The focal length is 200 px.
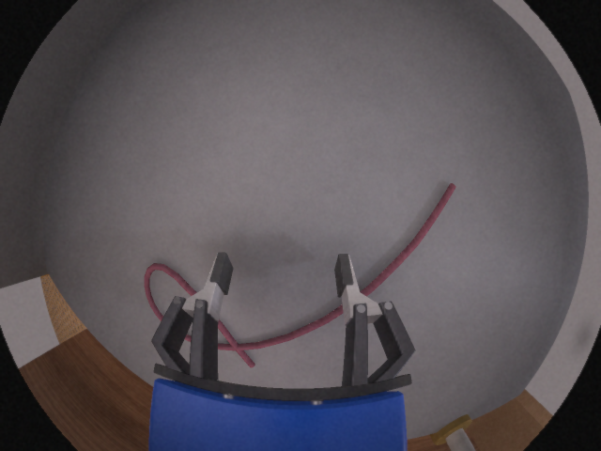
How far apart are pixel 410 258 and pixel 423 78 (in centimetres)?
16.5

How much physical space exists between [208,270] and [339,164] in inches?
4.99

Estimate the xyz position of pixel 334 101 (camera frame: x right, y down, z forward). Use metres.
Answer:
(0.026, -0.095, 0.128)

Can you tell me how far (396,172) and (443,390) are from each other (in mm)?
285

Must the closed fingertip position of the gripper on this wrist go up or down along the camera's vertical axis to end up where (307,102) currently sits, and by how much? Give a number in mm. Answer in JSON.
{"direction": "up", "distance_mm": 115}

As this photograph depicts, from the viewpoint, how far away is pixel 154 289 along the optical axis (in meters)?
0.145

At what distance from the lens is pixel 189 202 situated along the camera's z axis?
0.137 metres

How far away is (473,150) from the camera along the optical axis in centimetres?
12.4

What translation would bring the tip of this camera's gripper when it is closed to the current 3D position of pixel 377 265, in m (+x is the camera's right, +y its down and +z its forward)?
(0.068, 0.007, 0.015)

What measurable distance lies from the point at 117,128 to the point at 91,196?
0.298 feet

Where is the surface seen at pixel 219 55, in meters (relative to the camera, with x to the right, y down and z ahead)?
(-0.077, -0.161, 0.127)

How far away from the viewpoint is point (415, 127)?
0.414 feet

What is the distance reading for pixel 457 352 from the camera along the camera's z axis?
0.458 ft

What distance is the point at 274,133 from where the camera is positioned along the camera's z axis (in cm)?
13.1

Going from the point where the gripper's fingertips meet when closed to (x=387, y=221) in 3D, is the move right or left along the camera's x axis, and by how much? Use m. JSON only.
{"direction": "right", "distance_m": 0.074}

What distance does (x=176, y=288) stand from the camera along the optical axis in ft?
0.471

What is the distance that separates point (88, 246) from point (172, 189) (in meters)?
0.179

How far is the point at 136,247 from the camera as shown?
5.62 inches

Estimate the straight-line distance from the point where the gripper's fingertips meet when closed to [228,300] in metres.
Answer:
0.062

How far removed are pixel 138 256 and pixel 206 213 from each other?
9.3 cm

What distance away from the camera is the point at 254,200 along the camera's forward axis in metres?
0.135

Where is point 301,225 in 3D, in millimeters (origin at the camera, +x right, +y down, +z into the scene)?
(1, 0, 135)
